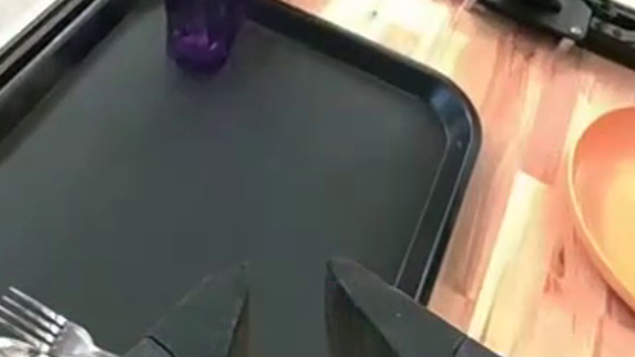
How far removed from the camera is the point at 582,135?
22.23 inches

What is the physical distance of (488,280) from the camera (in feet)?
1.620

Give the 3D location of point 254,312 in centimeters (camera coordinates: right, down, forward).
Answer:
(-4.5, 9.3, 42.5)

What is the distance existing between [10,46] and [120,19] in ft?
0.348

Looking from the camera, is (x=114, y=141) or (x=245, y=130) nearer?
(x=114, y=141)

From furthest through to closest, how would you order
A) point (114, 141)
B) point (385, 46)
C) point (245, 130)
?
point (385, 46) → point (245, 130) → point (114, 141)

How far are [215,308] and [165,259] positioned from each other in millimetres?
364

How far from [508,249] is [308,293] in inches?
6.96

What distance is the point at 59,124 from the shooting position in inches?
18.56

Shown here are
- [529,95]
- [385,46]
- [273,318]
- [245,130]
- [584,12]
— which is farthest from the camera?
[584,12]

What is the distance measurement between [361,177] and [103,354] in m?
0.248

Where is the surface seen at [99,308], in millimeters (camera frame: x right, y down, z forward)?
(-147, 87, 397)

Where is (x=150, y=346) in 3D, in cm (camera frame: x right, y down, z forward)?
(-2.0, 2.0, 7.0)

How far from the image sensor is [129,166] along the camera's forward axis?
0.467 meters

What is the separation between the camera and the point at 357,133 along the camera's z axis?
54.2 centimetres

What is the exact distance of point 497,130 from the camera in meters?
0.591

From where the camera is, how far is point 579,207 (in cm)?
56.0

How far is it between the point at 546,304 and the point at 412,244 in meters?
0.111

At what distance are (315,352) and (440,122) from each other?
0.836 ft

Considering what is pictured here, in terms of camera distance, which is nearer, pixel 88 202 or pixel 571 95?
pixel 88 202

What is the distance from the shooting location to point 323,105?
55.2cm

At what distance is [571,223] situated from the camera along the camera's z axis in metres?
0.548

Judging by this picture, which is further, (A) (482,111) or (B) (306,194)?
(A) (482,111)
